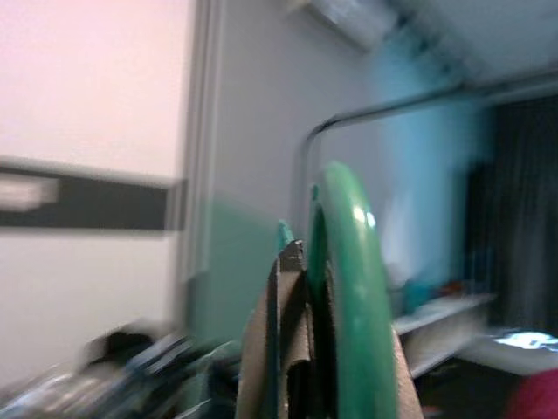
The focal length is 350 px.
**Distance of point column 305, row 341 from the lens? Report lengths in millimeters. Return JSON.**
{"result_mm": 66}

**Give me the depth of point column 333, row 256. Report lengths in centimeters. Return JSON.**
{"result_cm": 6.2}

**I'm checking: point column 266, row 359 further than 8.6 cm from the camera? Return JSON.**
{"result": false}

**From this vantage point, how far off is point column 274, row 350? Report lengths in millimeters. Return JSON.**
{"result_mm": 67}

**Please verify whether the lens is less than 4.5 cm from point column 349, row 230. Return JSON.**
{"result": false}

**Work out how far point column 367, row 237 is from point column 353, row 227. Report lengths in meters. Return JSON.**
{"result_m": 0.003}

